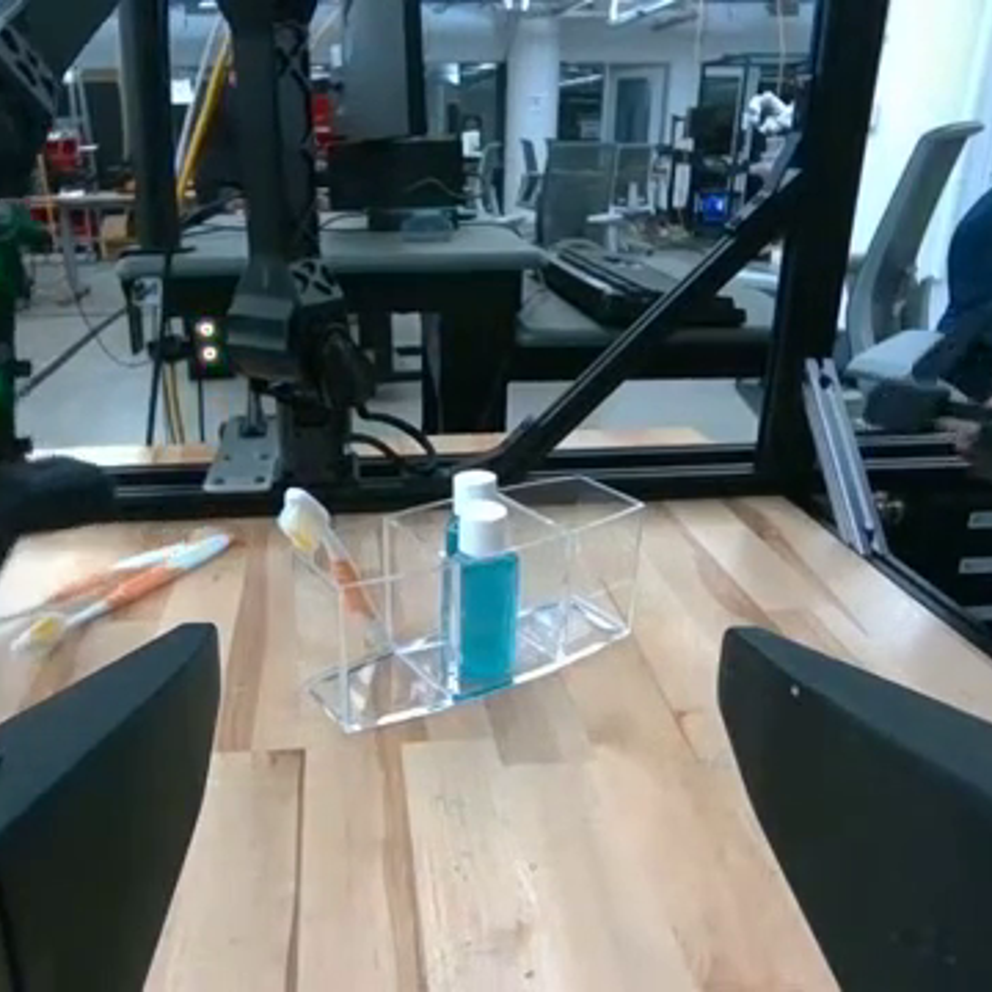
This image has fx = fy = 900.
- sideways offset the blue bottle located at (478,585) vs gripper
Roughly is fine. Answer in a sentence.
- The horizontal offset in the image from the tool tip to the blue bottle located at (478,585) is 3 centimetres right.
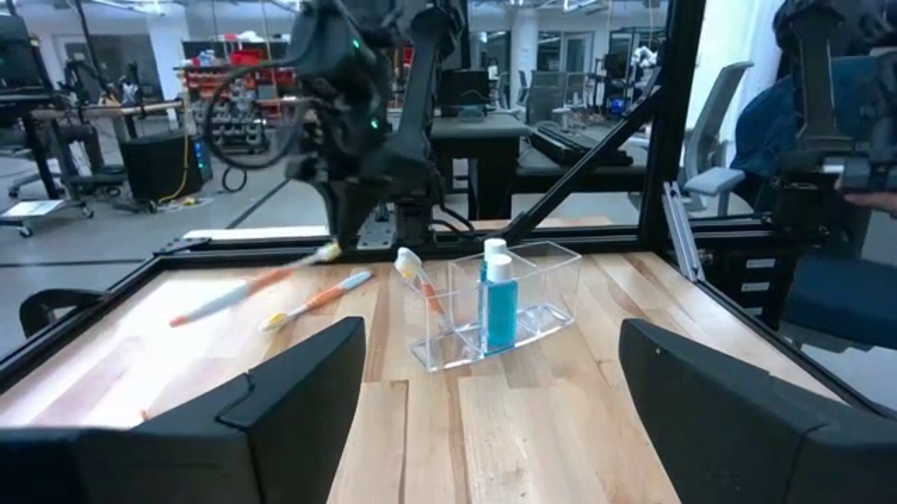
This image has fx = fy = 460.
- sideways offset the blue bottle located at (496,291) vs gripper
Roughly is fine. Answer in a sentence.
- The horizontal offset in the image from the tool tip to the blue bottle located at (496,291) is 3 centimetres right.
